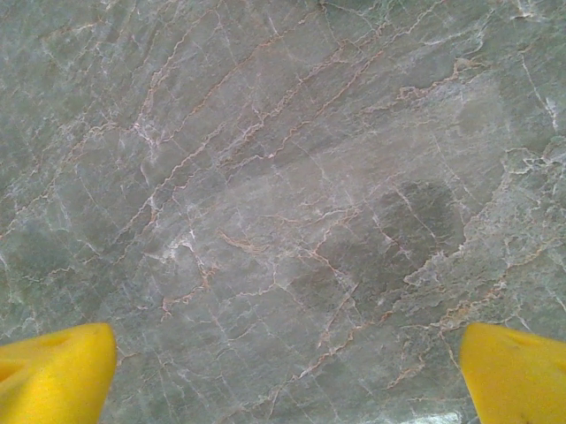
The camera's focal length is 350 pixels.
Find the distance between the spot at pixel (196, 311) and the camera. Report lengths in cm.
18.5 cm.
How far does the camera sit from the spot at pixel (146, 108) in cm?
19.6 cm.
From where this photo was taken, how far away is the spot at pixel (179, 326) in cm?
18.9 cm.
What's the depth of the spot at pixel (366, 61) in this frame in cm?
15.4 cm.
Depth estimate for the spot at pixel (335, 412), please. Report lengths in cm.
16.0 cm.
